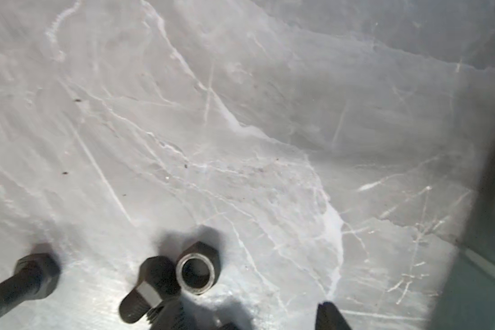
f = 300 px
For grasp planning: is the width of the black nut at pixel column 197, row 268 more than 0.4 inches? (Y/N)
Y
Move the black screw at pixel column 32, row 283, not the camera: which way, horizontally, gets it centred in the image?
Right
Is the black nut found to the left or right of the black screw in this wrist-cam image?
Right
